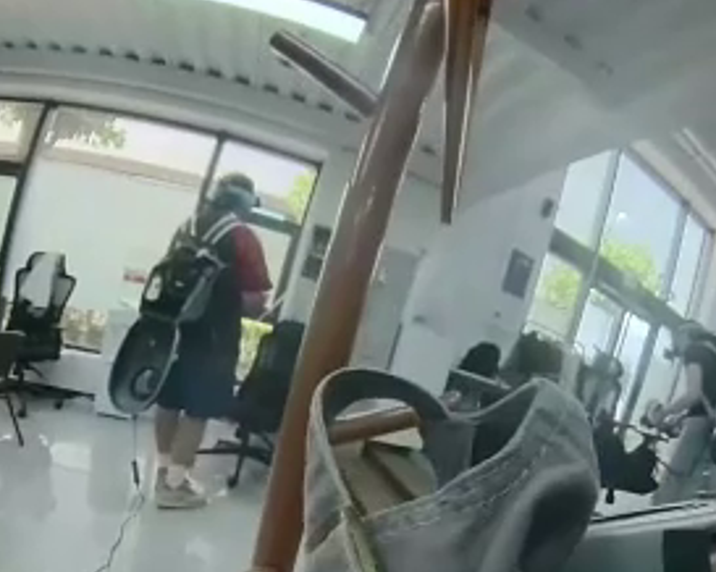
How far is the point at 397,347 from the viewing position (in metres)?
3.277

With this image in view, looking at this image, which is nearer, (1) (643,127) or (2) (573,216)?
(1) (643,127)

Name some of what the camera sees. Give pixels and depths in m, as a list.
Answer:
- cap (439, 554): 0.075 m

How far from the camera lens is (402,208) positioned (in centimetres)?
350.3

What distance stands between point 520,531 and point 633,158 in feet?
17.478

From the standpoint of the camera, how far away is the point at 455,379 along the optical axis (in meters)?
3.433

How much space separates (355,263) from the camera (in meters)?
0.246

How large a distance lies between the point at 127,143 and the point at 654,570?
14.050 ft

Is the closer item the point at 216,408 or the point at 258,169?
the point at 216,408

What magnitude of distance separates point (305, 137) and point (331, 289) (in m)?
3.687

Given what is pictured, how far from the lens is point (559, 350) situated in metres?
3.766

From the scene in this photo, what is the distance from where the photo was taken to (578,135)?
99.56 inches

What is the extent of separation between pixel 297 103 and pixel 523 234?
234.2cm

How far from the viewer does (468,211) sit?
143.43 inches

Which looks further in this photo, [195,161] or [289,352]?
[195,161]

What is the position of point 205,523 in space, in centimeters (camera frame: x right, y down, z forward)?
(-77.2, 108.7, 160.8)

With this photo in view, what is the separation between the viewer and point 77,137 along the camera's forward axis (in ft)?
11.079

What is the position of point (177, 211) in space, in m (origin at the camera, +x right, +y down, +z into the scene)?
(-1.581, -0.726, 3.565)
